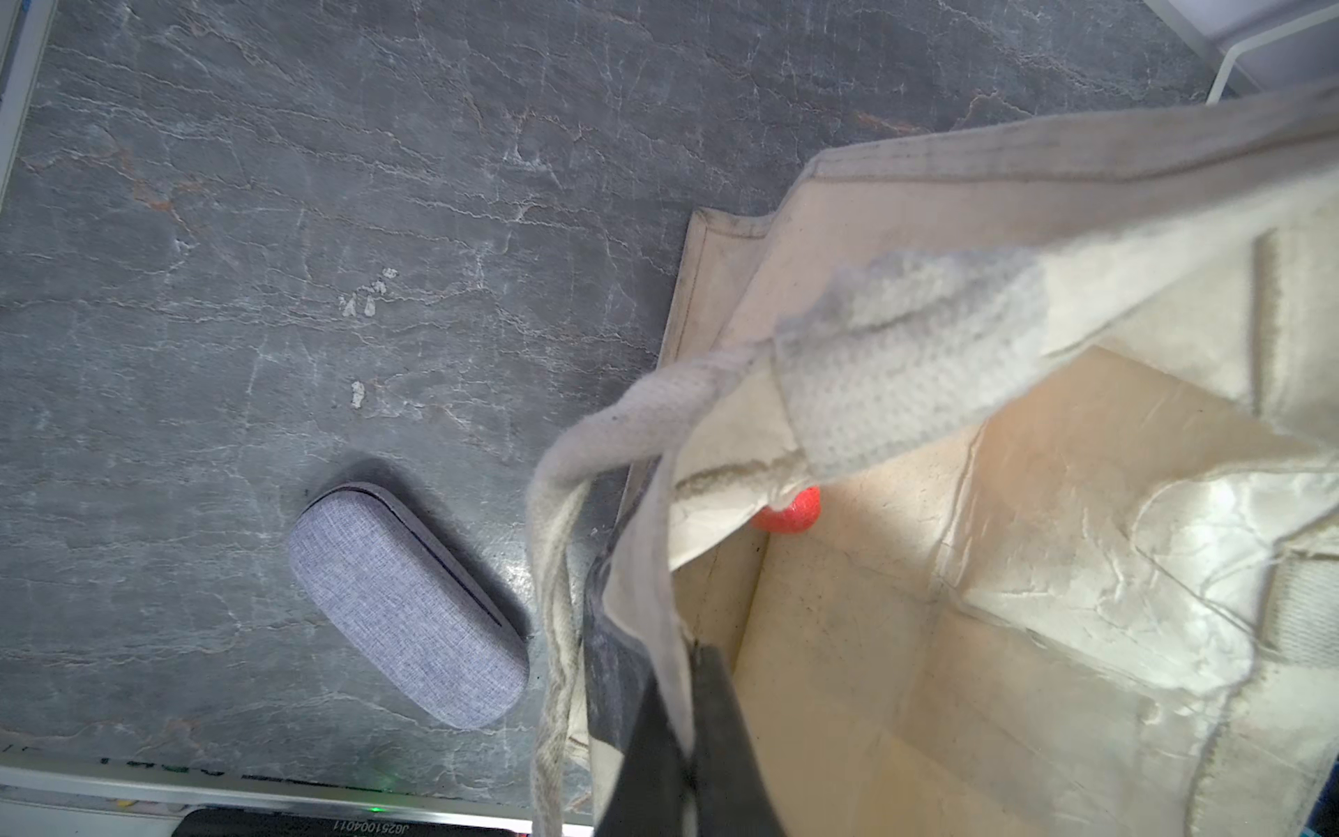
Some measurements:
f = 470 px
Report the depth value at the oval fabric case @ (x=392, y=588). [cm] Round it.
Somewhere near 26 cm.
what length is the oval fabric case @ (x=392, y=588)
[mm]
158 mm end to end.
